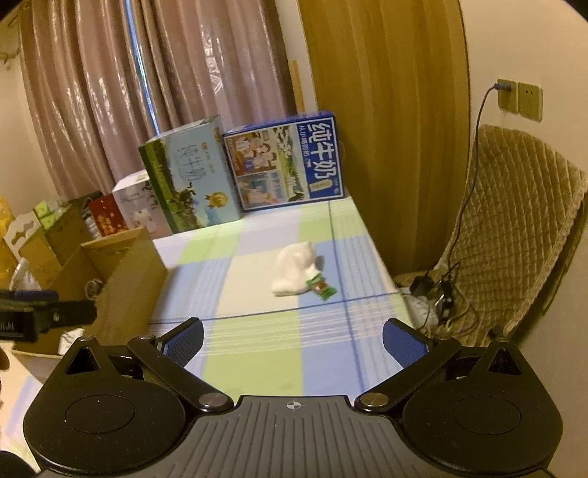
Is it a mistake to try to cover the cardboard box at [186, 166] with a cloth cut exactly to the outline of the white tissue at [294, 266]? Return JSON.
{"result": "yes"}
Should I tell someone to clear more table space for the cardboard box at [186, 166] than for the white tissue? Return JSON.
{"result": "yes"}
